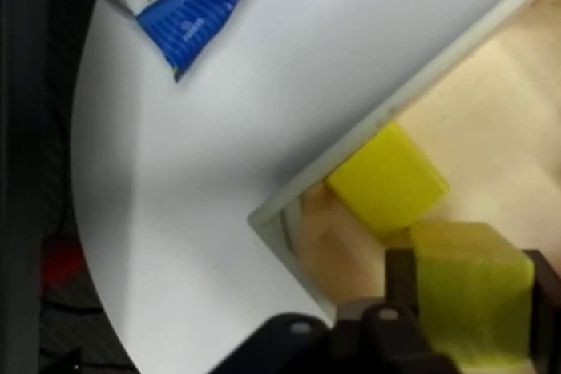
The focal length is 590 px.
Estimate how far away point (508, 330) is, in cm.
15.2
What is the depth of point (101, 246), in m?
0.242
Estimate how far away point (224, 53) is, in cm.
22.1
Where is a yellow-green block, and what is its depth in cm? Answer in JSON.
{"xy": [389, 184], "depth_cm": 19.4}
